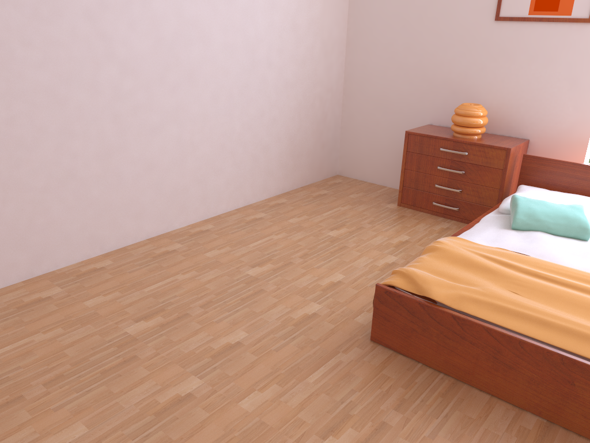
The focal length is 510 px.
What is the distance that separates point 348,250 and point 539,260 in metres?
1.21

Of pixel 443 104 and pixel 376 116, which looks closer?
pixel 443 104

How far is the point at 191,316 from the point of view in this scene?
8.35ft

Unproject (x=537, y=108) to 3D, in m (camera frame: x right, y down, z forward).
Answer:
(1.77, -0.82, 3.72)

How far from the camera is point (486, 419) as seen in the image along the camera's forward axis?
1938 millimetres

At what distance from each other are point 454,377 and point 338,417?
0.56 metres

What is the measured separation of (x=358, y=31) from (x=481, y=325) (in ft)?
10.6

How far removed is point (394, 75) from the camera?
4370mm

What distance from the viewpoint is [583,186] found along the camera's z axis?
11.3ft

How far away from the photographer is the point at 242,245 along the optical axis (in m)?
3.37

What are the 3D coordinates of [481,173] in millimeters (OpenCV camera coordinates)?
(1353, -344, 3698)

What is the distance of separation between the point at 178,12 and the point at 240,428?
8.15ft

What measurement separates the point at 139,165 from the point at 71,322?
3.74 feet

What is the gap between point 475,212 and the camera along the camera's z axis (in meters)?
3.81

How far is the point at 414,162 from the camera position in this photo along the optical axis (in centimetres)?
402

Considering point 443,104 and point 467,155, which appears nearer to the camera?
point 467,155

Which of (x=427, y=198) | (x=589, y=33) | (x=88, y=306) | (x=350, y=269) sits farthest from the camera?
(x=427, y=198)

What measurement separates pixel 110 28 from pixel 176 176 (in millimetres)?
1016

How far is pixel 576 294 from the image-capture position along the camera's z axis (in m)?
2.16

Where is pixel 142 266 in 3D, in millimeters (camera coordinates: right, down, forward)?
(-906, 269, 3036)

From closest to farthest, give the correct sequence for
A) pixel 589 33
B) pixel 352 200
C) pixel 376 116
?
pixel 589 33 → pixel 352 200 → pixel 376 116

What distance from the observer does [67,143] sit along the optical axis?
2.82m
